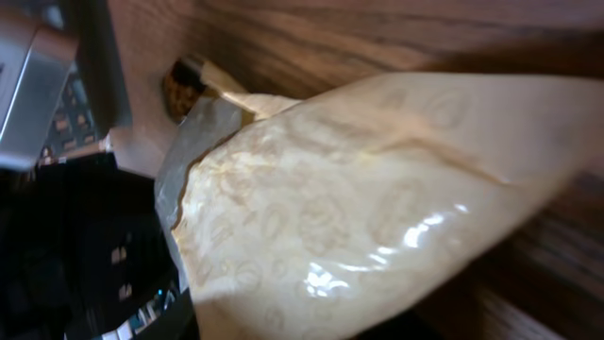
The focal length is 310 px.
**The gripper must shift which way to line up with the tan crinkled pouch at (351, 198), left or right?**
Right

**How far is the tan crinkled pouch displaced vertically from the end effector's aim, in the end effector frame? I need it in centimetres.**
Up: 3.2 cm

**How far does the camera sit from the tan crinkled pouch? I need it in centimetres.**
7.7 cm

